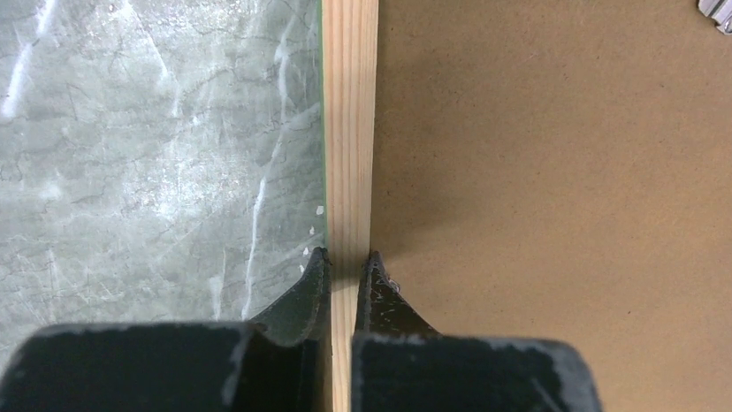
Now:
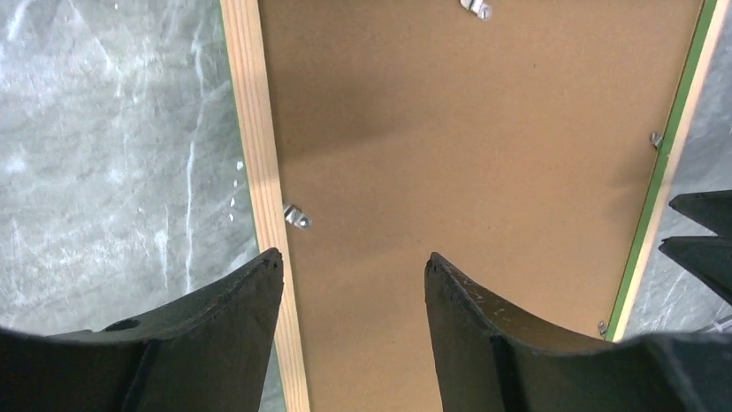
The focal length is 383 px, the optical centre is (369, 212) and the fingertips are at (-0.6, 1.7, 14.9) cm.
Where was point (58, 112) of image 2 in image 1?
[100, 132]
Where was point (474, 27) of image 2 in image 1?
[704, 45]
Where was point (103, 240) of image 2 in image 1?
[150, 280]
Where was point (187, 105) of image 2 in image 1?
[262, 131]
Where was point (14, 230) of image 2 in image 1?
[51, 261]
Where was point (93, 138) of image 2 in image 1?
[141, 165]
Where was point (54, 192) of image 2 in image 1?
[95, 224]
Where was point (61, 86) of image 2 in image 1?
[104, 98]
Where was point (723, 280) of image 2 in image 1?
out of view
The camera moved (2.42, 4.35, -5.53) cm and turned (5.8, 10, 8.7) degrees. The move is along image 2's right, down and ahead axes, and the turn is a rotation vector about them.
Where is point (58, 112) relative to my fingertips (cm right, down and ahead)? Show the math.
Same point in image 1: (100, 132)
Lens distortion: small
Corrected for the turn = (100, 132) rotated by (-5.8, -10, -8.7) degrees = (-19, 215)
Shift in y = 215 − 112 = 103 px
Pixels from centre = 215 − 212 = 3 px
Depth = (focal length × move down − pixels from centre × move ahead) ÷ shift = (383 × 4.35 − 3 × (-5.53)) ÷ 103 = (1666.05 − (-16.59)) ÷ 103 = 1682.64 ÷ 103 = 16.3 cm
Right of the camera ≈ -13.4 cm
Down from the camera ≈ -4.4 cm
From the fingertips = (right, down, depth) − fingertips = (-13.4, -4.4, 16.3) − (-0.6, 1.7, 14.9) = (-12.8, -6.1, 1.4) cm
Between the fingers? no
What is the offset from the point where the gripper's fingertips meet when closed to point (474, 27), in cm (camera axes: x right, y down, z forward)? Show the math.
Same point in image 1: (704, 45)
Lens distortion: small
Corrected for the turn = (704, 45) rotated by (-5.8, -10, -8.7) degrees = (570, 69)
Shift in x = 570 − 474 = 96 px
Pixels from centre = 570 − 369 = 201 px
Depth = (focal length × move right − pixels from centre × move ahead) ÷ shift = (383 × 2.42 − 201 × (-5.53)) ÷ 96 = (926.86 − (-1111.53)) ÷ 96 = 2038.39 ÷ 96 = 21.2 cm
Right of the camera = (x − centre x) × depth ÷ focal length = (474 − 369) × 21.2 ÷ 383 = 5.8 cm
Down from the camera = (y − centre y) × depth ÷ focal length = (27 − 212) × 21.2 ÷ 383 = -10.2 cm
From the fingertips = (right, down, depth) − fingertips = (5.8, -10.2, 21.2) − (-0.6, 1.7, 14.9) = (6.4, -11.9, 6.3) cm
Between the fingers? no
